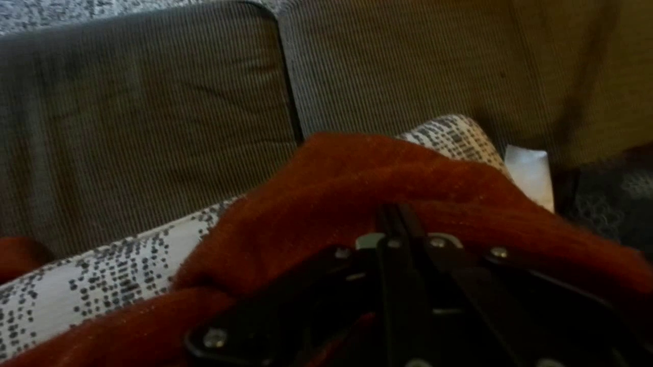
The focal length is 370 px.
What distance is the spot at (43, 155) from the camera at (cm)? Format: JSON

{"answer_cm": 48.2}

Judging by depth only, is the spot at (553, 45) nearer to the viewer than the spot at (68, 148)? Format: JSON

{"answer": false}

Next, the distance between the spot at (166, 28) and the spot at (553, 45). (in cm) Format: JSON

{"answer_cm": 56.4}

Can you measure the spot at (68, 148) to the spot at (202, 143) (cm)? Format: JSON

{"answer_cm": 16.8}

